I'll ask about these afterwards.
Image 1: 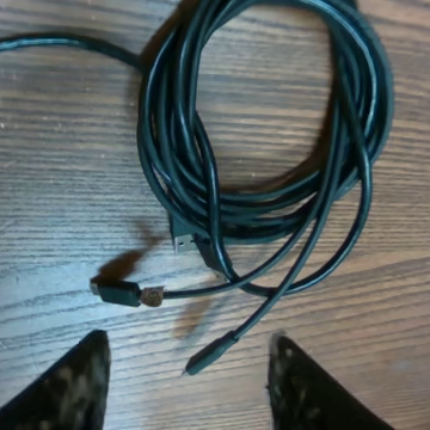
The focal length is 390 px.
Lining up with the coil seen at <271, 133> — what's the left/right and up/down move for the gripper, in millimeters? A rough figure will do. 36 millimetres to the right and 27 millimetres up
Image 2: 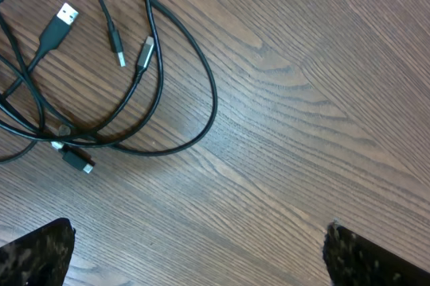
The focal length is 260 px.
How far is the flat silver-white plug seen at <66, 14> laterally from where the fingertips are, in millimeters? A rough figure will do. 113 millimetres to the left
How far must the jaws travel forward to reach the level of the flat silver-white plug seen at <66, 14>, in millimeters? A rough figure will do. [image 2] 168 millimetres
